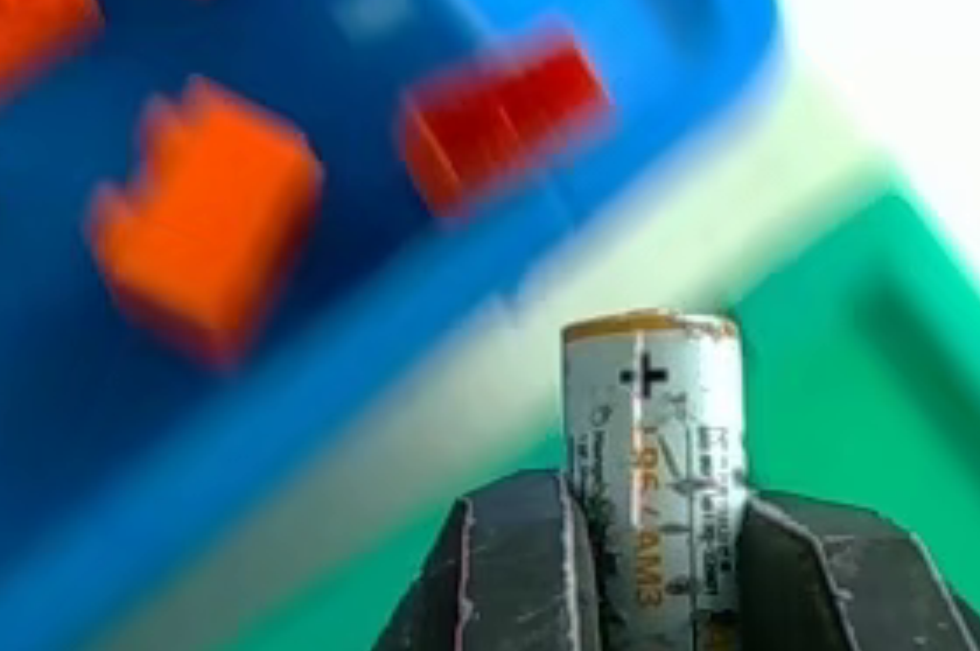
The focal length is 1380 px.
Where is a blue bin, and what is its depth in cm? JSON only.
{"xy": [40, 460], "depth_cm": 20.6}
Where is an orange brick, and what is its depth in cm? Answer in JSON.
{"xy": [197, 250], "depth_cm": 19.9}
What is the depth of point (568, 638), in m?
0.08
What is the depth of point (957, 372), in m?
0.20
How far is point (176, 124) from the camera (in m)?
0.20
